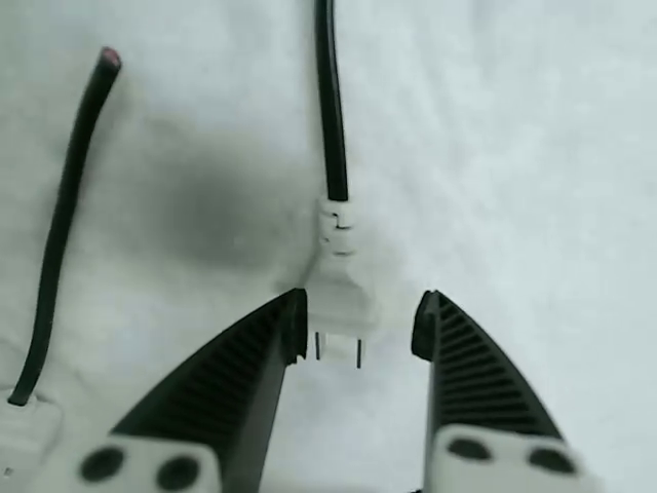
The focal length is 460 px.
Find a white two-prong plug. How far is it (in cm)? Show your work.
Location: (339, 285)
Edges: (305, 286), (370, 280)
Size in pixels = sqrt((370 - 305)^2 + (286 - 280)^2) = 65 px
Physical size: about 1.8 cm
Depth = focal length * physical size / size in pixels = 460 * 1.8 / 65 = 12.7 cm
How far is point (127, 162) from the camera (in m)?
0.109
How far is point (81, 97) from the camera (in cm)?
10.0
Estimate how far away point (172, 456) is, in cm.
7.3
